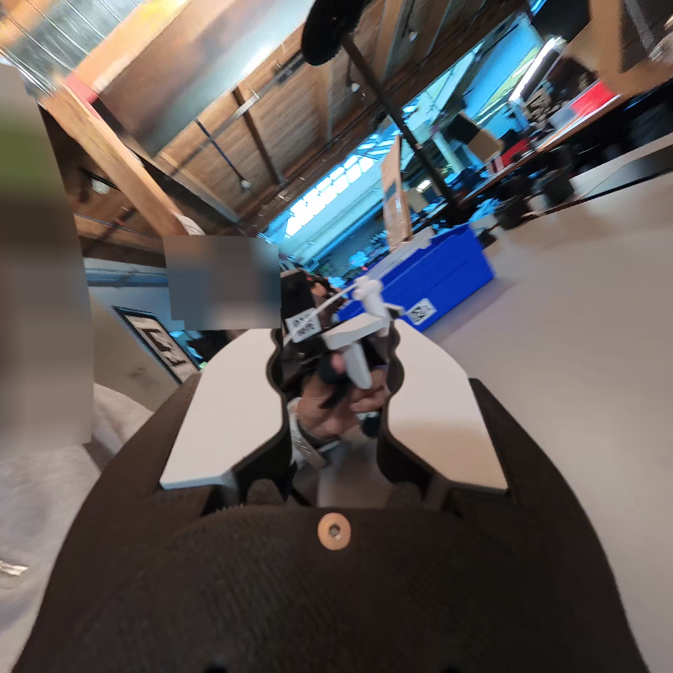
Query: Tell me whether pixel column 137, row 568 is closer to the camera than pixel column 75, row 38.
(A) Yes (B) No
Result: (A)
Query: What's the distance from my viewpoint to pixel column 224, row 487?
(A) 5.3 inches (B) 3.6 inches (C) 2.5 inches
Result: (C)
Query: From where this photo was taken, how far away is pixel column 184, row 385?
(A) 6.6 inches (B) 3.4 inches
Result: (B)
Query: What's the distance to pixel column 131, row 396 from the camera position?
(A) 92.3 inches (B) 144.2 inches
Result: (B)
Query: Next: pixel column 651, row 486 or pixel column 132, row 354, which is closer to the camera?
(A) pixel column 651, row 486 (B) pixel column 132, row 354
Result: (A)
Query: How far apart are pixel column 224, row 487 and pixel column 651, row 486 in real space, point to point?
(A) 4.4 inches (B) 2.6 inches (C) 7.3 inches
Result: (C)
